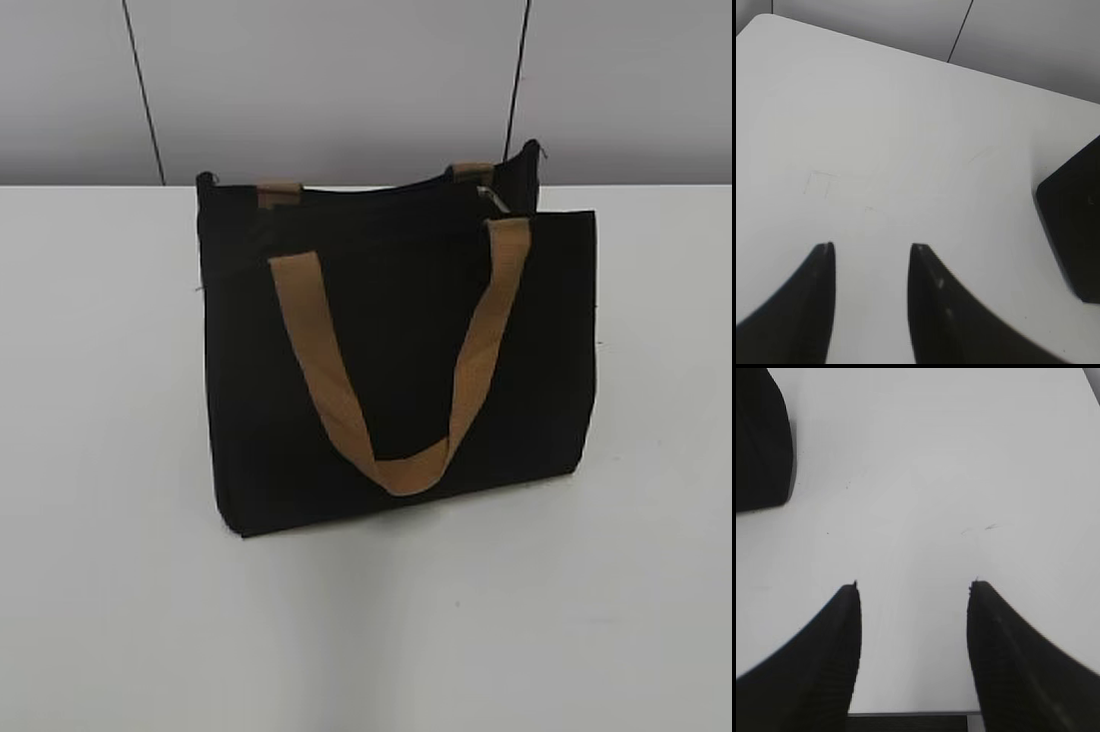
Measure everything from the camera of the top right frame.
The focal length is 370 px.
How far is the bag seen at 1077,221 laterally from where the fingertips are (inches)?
9.4 inches right
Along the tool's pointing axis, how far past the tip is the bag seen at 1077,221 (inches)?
11.2 inches
